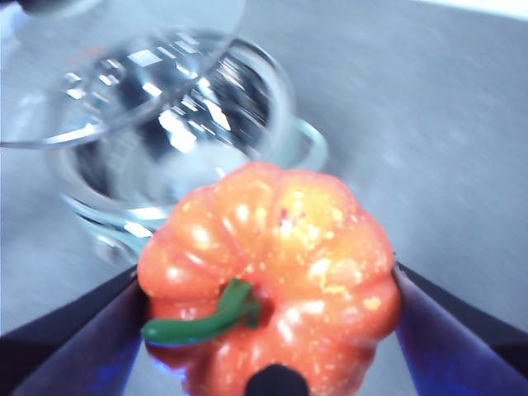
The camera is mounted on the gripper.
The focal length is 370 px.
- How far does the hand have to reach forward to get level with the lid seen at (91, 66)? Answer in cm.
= 31.4
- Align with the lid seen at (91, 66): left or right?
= left
